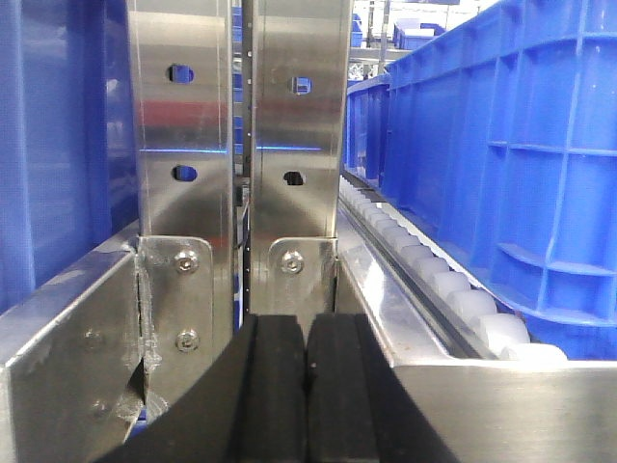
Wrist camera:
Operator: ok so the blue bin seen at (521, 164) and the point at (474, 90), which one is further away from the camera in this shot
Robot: point at (474, 90)
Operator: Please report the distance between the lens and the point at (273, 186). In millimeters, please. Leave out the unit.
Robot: 249
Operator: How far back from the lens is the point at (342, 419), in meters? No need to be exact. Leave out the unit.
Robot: 0.07
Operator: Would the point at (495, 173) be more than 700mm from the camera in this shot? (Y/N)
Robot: N
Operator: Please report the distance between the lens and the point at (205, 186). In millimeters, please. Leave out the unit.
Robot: 242
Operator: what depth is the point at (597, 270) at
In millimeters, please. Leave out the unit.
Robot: 217
